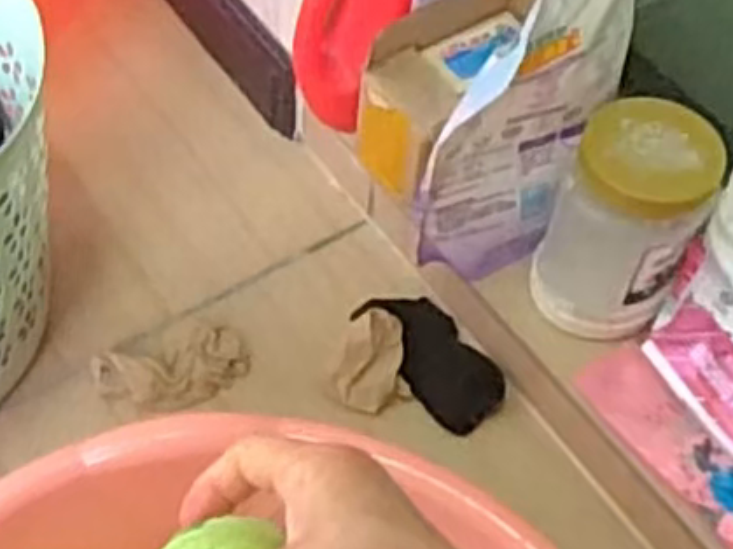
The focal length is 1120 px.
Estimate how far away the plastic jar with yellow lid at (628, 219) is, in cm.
81.4
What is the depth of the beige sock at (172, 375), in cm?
91.1
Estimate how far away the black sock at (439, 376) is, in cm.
89.0
